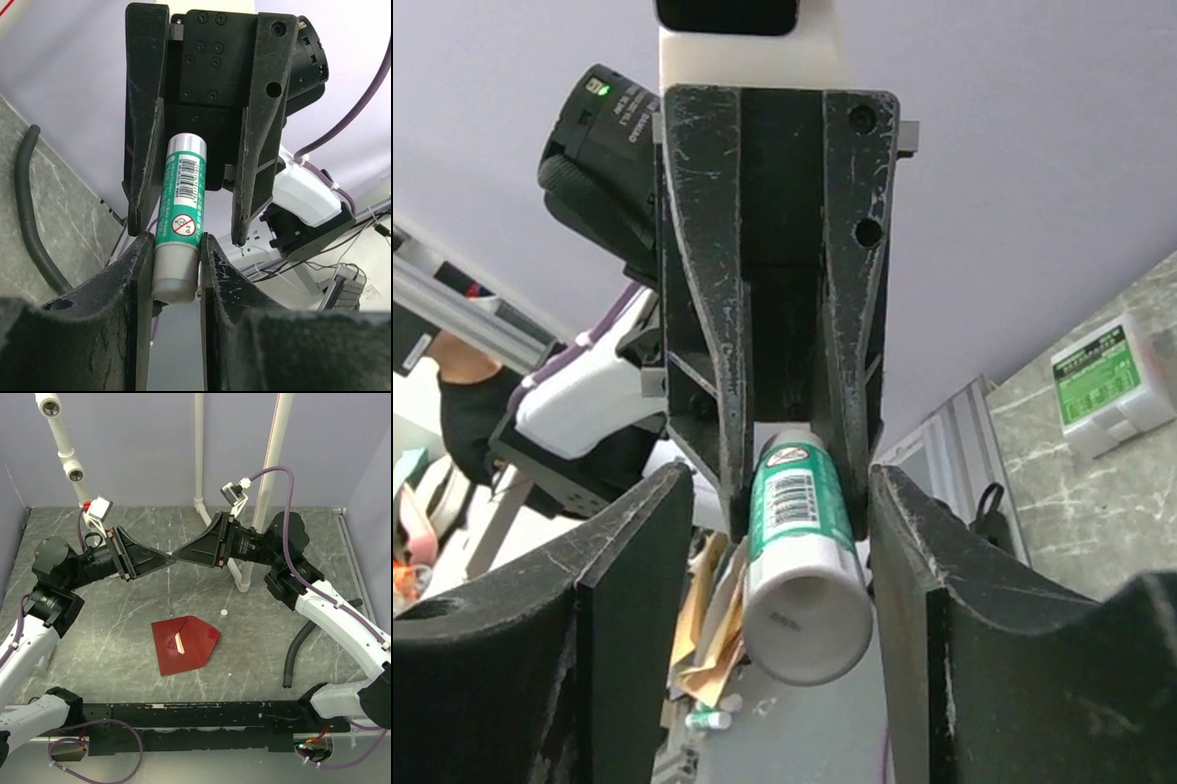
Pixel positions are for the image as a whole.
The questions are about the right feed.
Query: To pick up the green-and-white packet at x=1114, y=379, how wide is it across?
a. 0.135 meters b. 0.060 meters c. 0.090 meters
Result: c
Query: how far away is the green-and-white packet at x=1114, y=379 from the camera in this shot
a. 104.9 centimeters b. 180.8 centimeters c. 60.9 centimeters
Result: c
